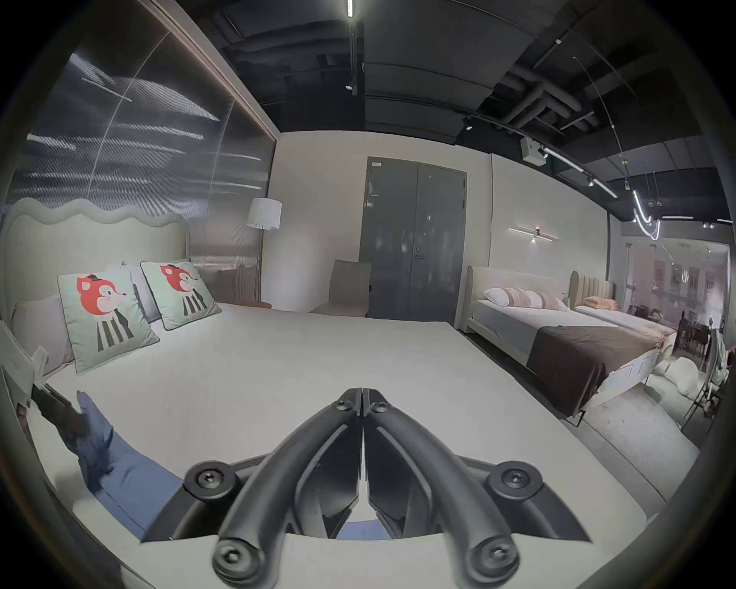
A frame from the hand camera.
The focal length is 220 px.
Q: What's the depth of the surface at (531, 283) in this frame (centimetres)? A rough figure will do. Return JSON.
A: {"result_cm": 268}
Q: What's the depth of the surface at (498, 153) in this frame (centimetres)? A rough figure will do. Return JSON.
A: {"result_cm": 261}
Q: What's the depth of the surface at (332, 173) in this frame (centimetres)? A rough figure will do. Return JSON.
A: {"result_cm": 265}
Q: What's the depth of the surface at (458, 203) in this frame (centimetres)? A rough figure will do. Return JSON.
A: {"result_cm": 275}
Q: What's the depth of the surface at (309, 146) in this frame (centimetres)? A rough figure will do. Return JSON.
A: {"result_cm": 257}
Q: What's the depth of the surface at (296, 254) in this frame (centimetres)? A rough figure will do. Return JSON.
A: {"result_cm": 277}
